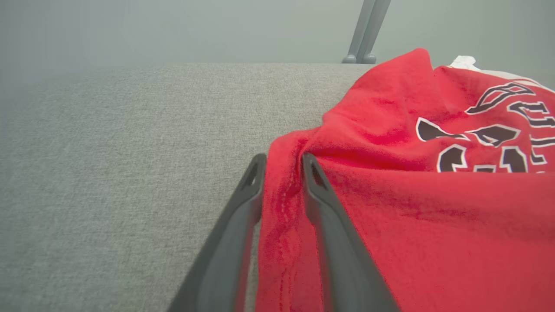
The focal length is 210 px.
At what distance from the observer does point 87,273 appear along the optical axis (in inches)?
4.17

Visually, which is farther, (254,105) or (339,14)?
(339,14)

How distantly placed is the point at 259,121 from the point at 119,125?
0.12 m

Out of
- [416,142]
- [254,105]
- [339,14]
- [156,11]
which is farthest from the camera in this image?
[339,14]

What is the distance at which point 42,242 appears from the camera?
114 mm

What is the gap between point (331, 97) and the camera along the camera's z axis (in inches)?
8.63

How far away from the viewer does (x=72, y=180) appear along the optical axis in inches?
5.54

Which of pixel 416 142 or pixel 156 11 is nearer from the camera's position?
pixel 416 142

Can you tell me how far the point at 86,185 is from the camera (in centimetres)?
13.8

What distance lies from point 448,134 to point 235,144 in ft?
0.59

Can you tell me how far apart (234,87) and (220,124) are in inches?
2.36

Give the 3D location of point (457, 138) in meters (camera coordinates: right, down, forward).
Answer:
(0.148, -0.009, 0.168)

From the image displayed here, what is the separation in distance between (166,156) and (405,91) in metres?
0.20

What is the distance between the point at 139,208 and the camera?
0.13 meters

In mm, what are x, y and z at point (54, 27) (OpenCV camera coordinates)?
(-495, -272, 438)

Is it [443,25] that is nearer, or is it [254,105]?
[254,105]

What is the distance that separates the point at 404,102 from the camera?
0.17 m

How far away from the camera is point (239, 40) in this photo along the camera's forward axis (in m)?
0.52

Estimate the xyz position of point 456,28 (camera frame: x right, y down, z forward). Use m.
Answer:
(0.505, -0.341, 0.568)

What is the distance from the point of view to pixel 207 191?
140mm

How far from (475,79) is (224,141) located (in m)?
0.28

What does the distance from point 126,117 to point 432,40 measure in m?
0.76

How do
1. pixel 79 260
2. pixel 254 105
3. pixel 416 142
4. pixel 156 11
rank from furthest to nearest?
pixel 156 11 → pixel 254 105 → pixel 416 142 → pixel 79 260
